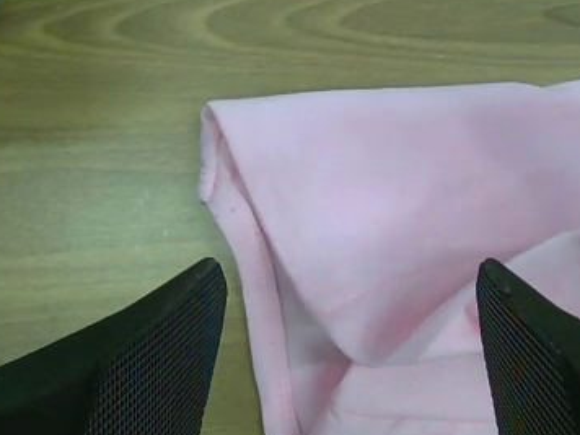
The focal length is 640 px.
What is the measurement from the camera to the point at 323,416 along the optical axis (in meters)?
0.248

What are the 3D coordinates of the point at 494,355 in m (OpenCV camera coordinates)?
(0.041, 0.028, 0.124)

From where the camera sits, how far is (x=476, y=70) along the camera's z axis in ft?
0.900

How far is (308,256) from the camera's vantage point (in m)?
0.256

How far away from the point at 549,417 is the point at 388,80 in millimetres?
207

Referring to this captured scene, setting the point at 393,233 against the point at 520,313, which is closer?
the point at 520,313

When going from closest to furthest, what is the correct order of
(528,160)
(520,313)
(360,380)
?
(520,313) → (360,380) → (528,160)

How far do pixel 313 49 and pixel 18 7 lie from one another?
0.119 metres

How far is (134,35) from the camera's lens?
268 millimetres

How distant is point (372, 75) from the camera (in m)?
0.272

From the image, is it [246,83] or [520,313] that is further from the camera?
[246,83]

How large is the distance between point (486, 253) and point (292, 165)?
9.1 centimetres

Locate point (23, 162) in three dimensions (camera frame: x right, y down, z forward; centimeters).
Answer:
(-10.3, -2.2, 26.3)

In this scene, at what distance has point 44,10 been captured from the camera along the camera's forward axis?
26.7cm

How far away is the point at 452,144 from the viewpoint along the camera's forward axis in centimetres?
26.8

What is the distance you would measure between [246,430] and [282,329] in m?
0.042

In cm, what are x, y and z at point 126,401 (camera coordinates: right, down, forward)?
(-2.3, 2.6, 9.5)

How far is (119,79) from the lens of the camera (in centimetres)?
26.7

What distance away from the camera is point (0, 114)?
0.264 meters

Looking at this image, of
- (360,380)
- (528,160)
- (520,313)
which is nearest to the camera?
(520,313)

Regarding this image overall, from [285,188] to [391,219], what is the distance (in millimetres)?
46

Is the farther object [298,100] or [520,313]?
[298,100]
